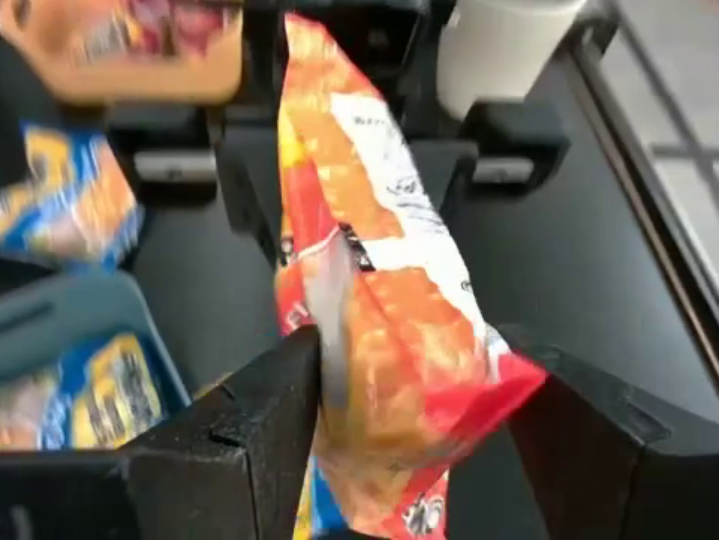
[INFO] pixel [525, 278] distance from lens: 41.9cm
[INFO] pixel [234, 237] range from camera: 41.5cm
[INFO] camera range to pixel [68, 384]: 31.3cm
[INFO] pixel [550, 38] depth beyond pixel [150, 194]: 20.9cm
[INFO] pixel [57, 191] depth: 38.0cm
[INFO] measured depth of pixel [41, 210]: 36.8cm
